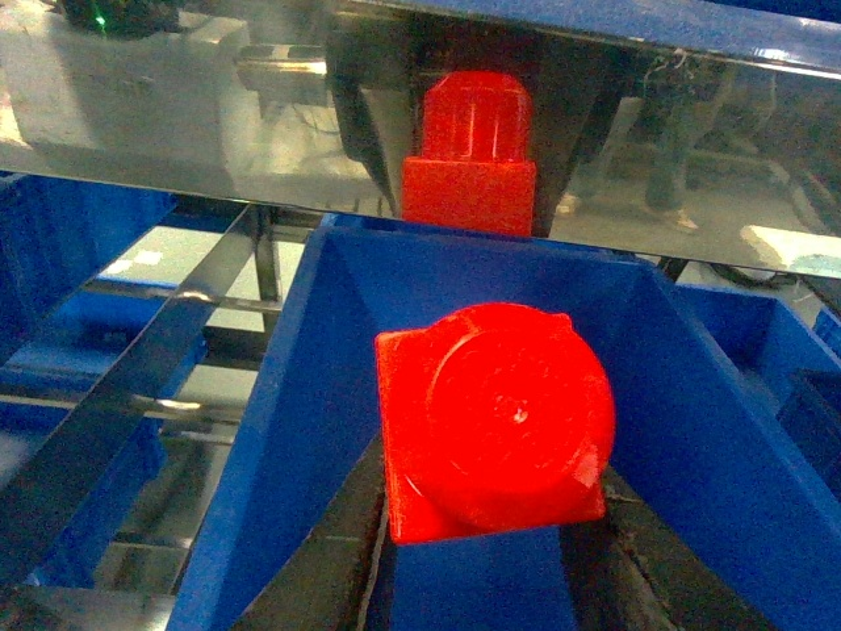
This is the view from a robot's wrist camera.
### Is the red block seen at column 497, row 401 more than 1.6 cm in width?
Yes.

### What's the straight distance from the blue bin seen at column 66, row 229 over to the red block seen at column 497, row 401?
72.6 cm.

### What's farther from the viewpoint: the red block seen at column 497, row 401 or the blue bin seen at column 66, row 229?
The blue bin.

